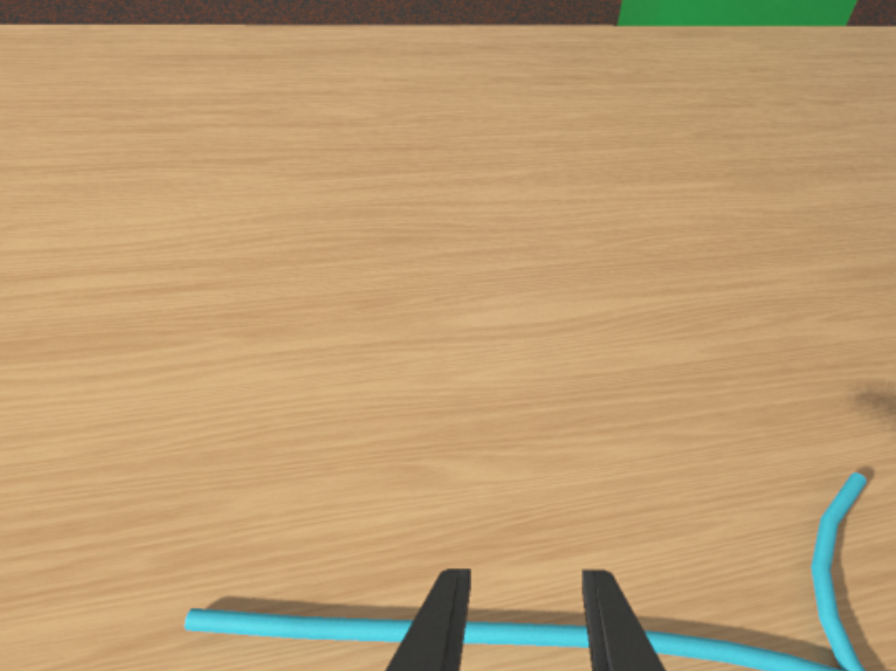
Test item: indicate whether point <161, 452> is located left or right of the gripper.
Left.

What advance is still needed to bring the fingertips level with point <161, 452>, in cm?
~12.6 cm.

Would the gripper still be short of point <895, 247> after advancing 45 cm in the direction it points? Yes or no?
No.

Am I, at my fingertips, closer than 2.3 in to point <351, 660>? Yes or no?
No.

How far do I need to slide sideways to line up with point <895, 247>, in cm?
Right 22.0 cm.

